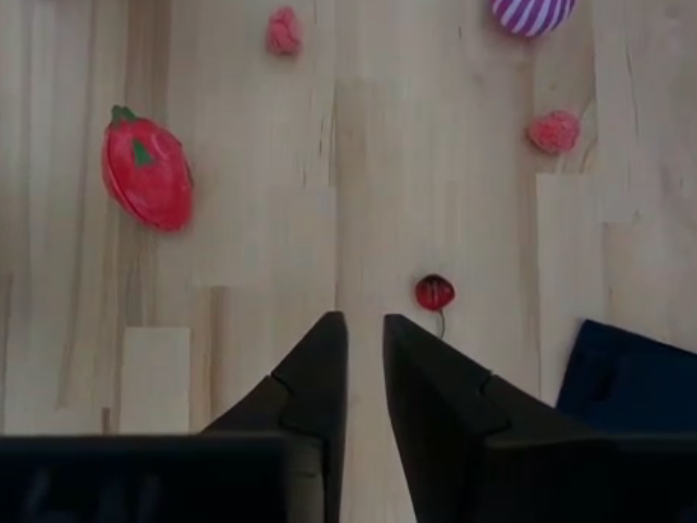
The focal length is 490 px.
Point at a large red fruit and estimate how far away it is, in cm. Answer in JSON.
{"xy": [147, 170], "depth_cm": 27.4}
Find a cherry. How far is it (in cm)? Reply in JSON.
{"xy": [435, 293], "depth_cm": 30.9}
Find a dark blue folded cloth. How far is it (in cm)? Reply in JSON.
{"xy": [650, 384], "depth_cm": 31.8}
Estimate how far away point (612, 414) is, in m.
0.317
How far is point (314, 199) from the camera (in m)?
0.326
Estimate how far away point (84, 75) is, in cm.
32.0
